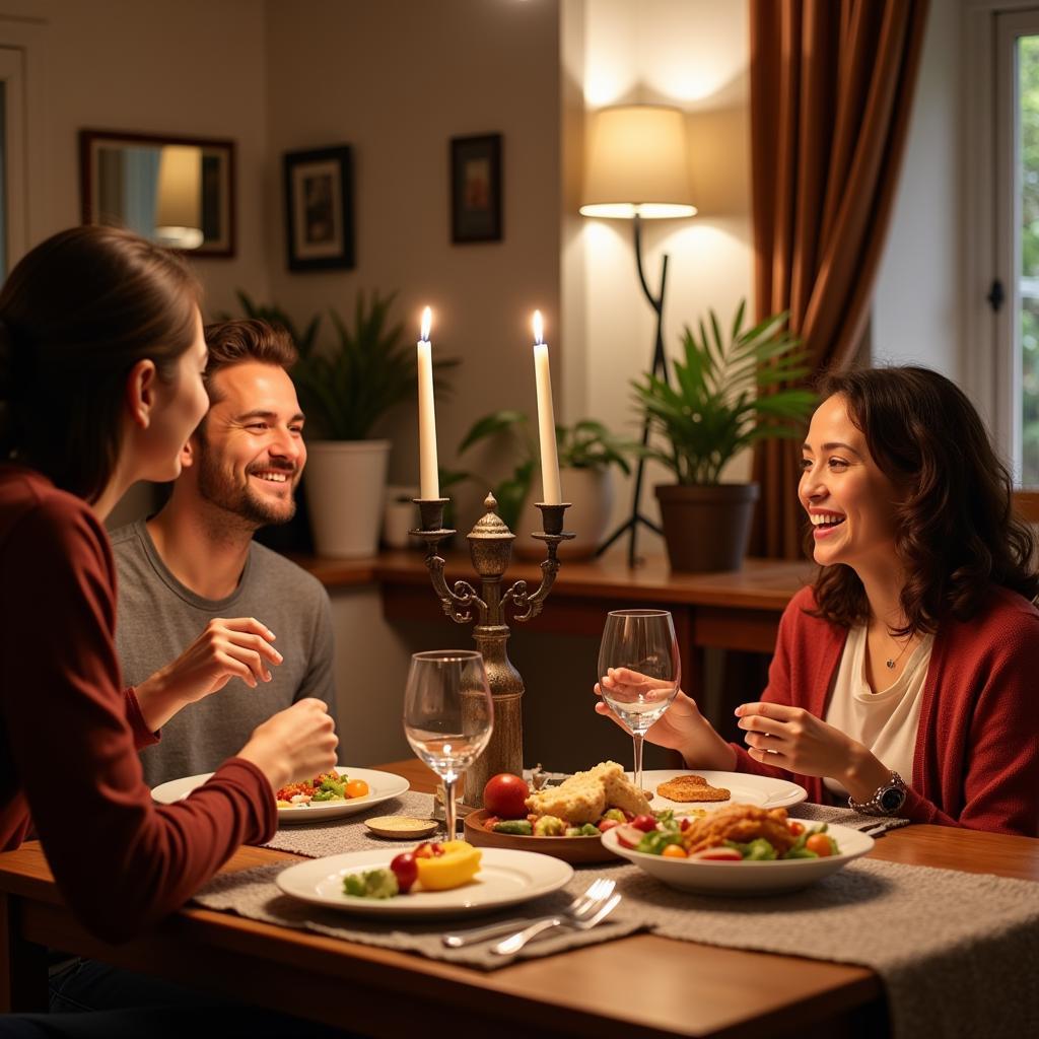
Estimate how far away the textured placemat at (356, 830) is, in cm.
271.9
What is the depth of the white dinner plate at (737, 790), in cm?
285.6
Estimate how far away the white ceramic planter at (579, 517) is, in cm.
507.0
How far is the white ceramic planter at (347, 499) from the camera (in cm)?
540.8
